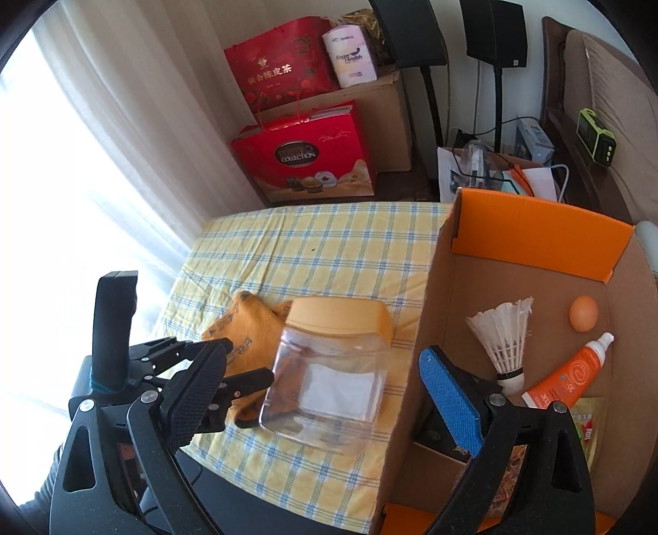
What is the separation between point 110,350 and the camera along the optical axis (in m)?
0.112

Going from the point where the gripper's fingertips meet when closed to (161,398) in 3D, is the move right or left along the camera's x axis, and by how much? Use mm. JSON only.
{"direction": "left", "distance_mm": 55}

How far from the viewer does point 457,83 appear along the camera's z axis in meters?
0.579

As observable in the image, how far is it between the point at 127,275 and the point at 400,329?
24.3 cm

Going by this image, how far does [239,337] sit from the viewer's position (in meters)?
0.285

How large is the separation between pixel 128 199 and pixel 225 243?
21.3cm

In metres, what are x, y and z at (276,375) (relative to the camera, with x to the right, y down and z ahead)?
(-0.038, 0.086, 0.198)

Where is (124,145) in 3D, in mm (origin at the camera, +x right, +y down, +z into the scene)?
(-334, -215, 287)

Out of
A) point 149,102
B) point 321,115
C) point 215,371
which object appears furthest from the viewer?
point 321,115

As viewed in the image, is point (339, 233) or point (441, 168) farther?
point (441, 168)

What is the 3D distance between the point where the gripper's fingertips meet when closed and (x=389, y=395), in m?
0.131

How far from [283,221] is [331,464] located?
0.341 metres

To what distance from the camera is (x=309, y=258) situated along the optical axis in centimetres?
34.0

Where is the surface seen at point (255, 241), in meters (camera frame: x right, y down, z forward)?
(-0.106, -0.051, 0.391)

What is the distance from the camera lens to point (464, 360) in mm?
203

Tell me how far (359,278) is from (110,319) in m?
0.254

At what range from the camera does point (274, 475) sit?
0.637 feet

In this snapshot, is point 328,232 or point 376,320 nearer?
point 376,320

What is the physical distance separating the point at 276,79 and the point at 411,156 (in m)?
0.440

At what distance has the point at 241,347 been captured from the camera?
0.275 meters

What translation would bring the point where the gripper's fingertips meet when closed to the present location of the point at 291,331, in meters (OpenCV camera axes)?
(-0.027, 0.011, 0.077)

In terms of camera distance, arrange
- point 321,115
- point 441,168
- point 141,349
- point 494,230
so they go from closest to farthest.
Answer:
1. point 141,349
2. point 494,230
3. point 321,115
4. point 441,168

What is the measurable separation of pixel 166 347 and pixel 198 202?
1.237 feet

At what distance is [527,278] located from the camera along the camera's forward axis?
0.712ft

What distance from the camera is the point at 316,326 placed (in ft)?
0.668

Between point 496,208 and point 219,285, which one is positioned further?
point 219,285

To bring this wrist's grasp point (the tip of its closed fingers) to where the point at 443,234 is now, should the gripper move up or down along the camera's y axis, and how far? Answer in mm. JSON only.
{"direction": "up", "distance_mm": 69}
